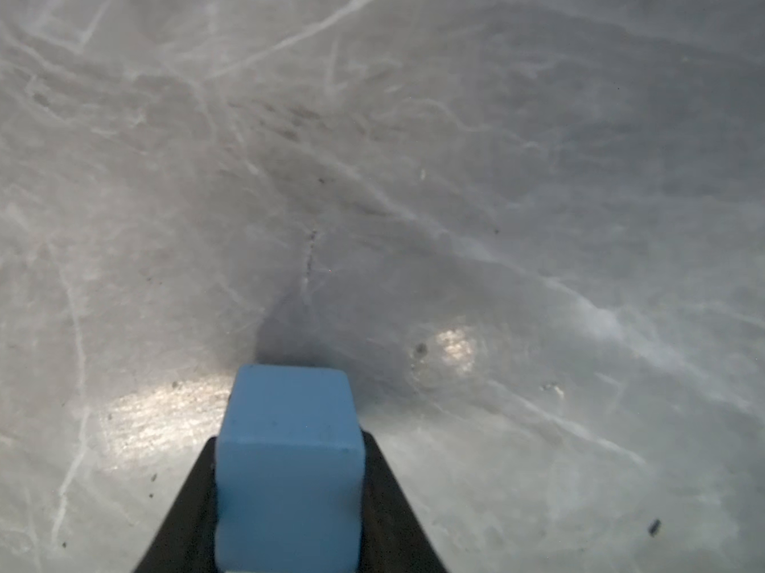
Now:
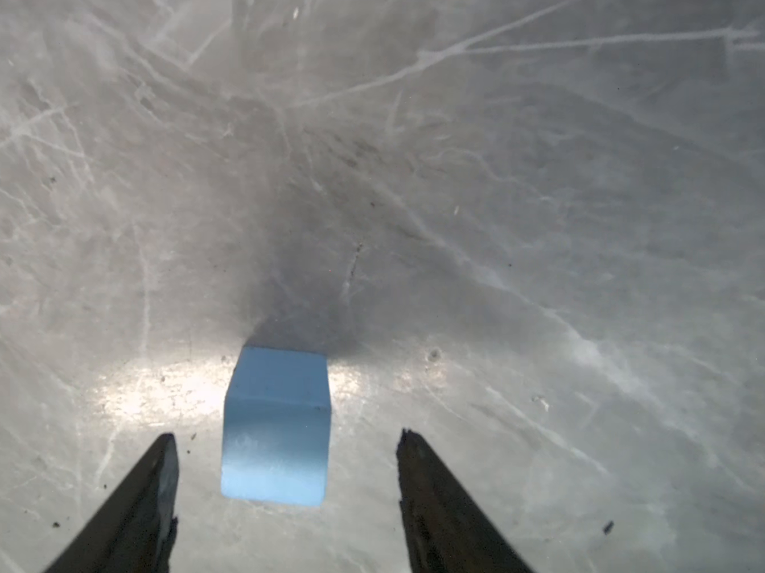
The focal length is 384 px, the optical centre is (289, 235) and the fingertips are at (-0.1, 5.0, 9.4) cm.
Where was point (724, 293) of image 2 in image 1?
out of view
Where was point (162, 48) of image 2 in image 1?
[48, 31]
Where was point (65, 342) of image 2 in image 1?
out of view
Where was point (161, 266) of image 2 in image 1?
[87, 288]
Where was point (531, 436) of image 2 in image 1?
[548, 431]
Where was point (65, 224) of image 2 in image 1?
out of view
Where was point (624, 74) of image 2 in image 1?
out of view
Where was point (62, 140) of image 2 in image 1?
out of view
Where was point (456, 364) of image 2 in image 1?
[447, 358]
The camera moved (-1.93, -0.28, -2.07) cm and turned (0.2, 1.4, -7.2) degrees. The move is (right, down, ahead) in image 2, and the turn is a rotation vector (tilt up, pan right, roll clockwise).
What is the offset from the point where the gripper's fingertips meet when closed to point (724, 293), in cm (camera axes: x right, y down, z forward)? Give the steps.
Match in image 1: out of view, so can't triangulate
Estimated depth ≈ 12.6 cm
Right of the camera = (x - centre x) × depth / focal length = (724 - 289) × 12.6 / 384 = 14.3 cm
Down from the camera = (y - centre y) × depth / focal length = (293 - 235) × 12.6 / 384 = 1.9 cm
Offset = (right, down, depth) - fingertips = (14.3, 1.9, 12.6) - (-0.1, 5.0, 9.4) = (14.4, -3.1, 3.2) cm
Would closing now pinch that exact spot? no
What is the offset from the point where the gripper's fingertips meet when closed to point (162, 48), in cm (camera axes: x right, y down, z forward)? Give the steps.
Match in image 1: (48, 31)
Lens distortion: small
Without the rotation = (48, 31) rotated by (-0.2, -1.4, 7.2) degrees = (63, 0)
Disparity in x = 63 - 162 = -99 px
Pixels from centre = 63 - 289 = -226 px
Depth = (focal length × move right - pixels from centre × move ahead) / disparity = (384 × (-1.93) - (-226) × (-2.07)) / (-99) = (-741.12 - 467.82) / (-99) = -1208.94 / (-99) = 12.2 cm
Right of the camera ≈ -4.0 cm
Down from the camera ≈ -5.6 cm
Offset = (right, down, depth) - fingertips = (-4.0, -5.6, 12.2) - (-0.1, 5.0, 9.4) = (-3.9, -10.6, 2.8) cm
Would closing now pinch that exact spot? no
